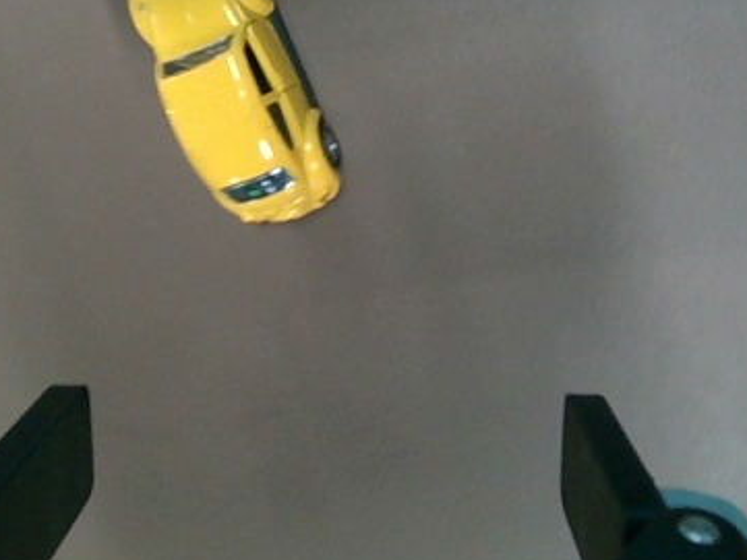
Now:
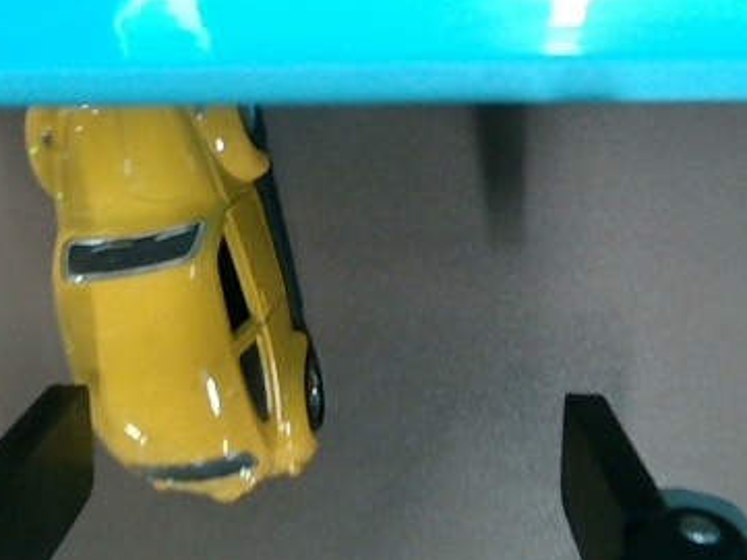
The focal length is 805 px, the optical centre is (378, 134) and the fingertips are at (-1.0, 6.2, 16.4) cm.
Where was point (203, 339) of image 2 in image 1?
[242, 99]
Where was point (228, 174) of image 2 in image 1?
[248, 9]
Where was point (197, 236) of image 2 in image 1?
[231, 42]
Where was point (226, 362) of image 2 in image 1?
[258, 110]
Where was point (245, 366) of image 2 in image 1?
[271, 111]
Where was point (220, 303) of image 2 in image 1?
[250, 76]
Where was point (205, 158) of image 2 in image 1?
[232, 2]
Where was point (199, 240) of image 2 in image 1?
[232, 43]
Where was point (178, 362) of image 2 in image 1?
[231, 114]
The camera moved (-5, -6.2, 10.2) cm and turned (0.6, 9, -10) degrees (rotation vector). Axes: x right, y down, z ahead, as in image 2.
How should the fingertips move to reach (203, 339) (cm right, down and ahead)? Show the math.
Same point in image 1: (242, 99)
Lens distortion: small
Corrected for the turn = (242, 99) rotated by (-0.6, -9, 10) degrees = (116, 71)
Parallax in y = 71 − 339 = -268 px
Pixels from centre = 71 − 134 = -63 px
Depth = (focal length × move down − pixels from centre × move ahead) ÷ parallax = (805 × (-6.2) − (-63) × 10.2) ÷ (-268) = (-4991 − (-642.6)) ÷ (-268) = -4348.4 ÷ (-268) = 16.2 cm
Right of the camera = (x − centre x) × depth ÷ focal length = (203 − 378) × 16.2 ÷ 805 = -3.5 cm
Down from the camera = (y − centre y) × depth ÷ focal length = (339 − 134) × 16.2 ÷ 805 = 4.1 cm
Offset = (right, down, depth) − fingertips = (-3.5, 4.1, 16.2) − (-1.0, 6.2, 16.4) = (-2.5, -2.1, -0.2) cm
Would the fingertips close on that exact spot? no
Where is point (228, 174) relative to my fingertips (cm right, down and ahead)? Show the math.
Same point in image 1: (248, 9)
Lens distortion: small
Corrected for the turn = (248, 9) rotated by (-0.6, -9, 10) degrees = (139, -19)
Parallax in y = -19 − 174 = -193 px
Pixels from centre = -19 − 134 = -153 px
Depth = (focal length × move down − pixels from centre × move ahead) ÷ parallax = (805 × (-6.2) − (-153) × 10.2) ÷ (-193) = (-4991 − (-1560.6)) ÷ (-193) = -3430.4 ÷ (-193) = 17.8 cm
Right of the camera = (x − centre x) × depth ÷ focal length = (228 − 378) × 17.8 ÷ 805 = -3.3 cm
Down from the camera = (y − centre y) × depth ÷ focal length = (174 − 134) × 17.8 ÷ 805 = 0.9 cm
Offset = (right, down, depth) − fingertips = (-3.3, 0.9, 17.8) − (-1.0, 6.2, 16.4) = (-2.3, -5.3, 1.4) cm
Would the fingertips close on that exact spot? no
